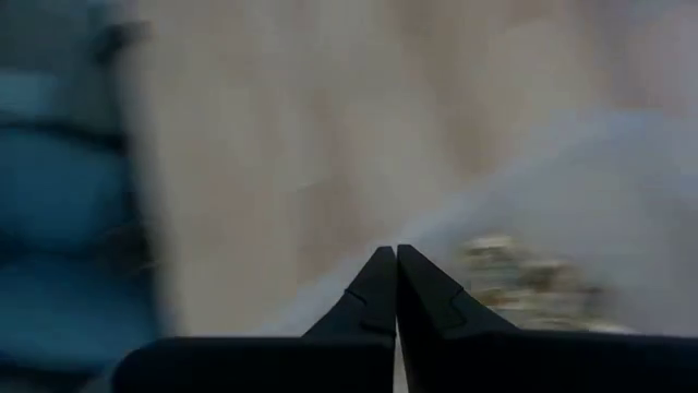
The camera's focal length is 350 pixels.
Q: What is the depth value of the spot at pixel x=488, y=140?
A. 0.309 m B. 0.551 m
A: A. 0.309 m
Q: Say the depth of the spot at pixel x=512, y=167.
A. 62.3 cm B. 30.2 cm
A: B. 30.2 cm
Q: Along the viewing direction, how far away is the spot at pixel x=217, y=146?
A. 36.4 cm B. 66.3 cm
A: A. 36.4 cm
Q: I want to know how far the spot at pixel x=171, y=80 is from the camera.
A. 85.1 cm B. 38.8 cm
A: B. 38.8 cm
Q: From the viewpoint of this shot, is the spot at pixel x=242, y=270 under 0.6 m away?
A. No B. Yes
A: B. Yes
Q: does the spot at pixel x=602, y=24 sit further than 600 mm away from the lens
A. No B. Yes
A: A. No
